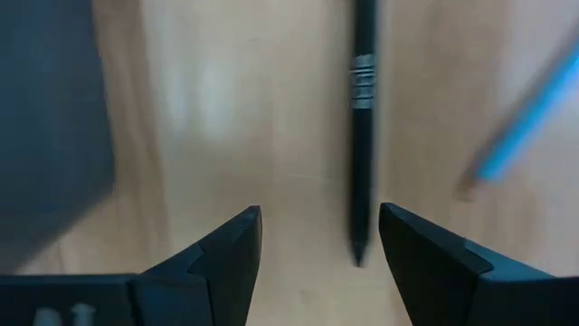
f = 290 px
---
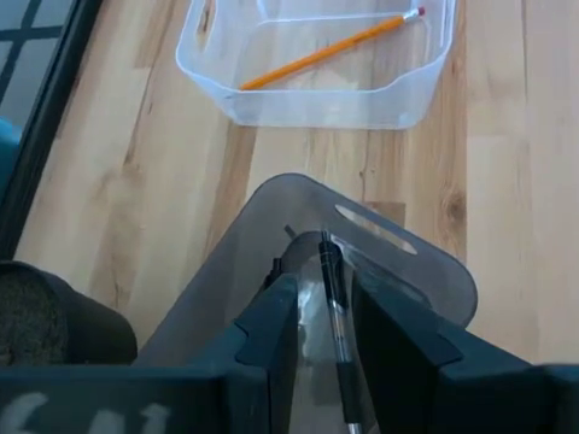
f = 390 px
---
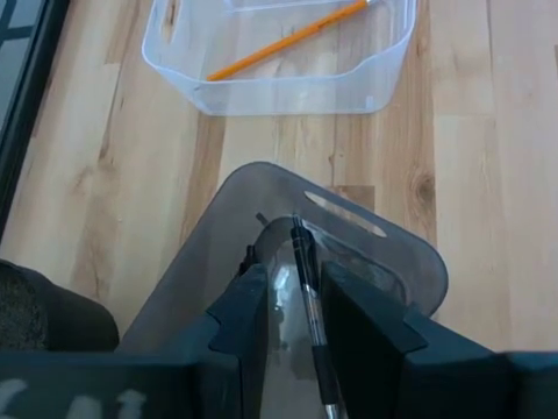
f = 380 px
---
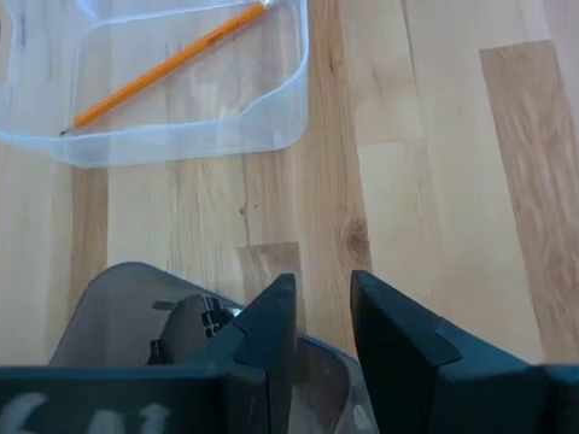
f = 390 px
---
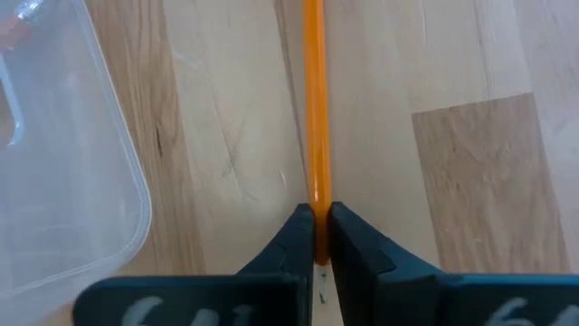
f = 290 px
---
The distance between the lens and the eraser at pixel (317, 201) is 100 millimeters.
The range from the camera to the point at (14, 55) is 112 millimeters.
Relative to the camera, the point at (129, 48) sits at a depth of 110 millimeters.
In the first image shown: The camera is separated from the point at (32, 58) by 102 millimeters.
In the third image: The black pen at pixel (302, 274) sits 283 millimeters from the camera.
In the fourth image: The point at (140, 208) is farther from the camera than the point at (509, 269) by 40 millimeters.
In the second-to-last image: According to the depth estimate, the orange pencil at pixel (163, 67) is 284 millimeters from the camera.
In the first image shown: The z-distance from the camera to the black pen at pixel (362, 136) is 112 millimeters.
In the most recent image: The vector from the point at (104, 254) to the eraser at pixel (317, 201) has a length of 82 millimeters.
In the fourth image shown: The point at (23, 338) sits 259 millimeters from the camera.
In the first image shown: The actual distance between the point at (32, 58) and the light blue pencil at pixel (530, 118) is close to 187 millimeters.
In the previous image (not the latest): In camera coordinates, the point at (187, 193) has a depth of 267 millimeters.
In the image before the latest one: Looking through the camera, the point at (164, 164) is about 274 millimeters away.
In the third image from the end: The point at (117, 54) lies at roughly 403 millimeters from the camera.
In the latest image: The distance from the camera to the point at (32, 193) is 110 millimeters.
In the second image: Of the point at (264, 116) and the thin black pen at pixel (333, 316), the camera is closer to the thin black pen at pixel (333, 316).
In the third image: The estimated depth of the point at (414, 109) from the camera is 312 millimeters.
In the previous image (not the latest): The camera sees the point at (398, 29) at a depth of 273 millimeters.
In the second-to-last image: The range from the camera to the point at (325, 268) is 243 millimeters.
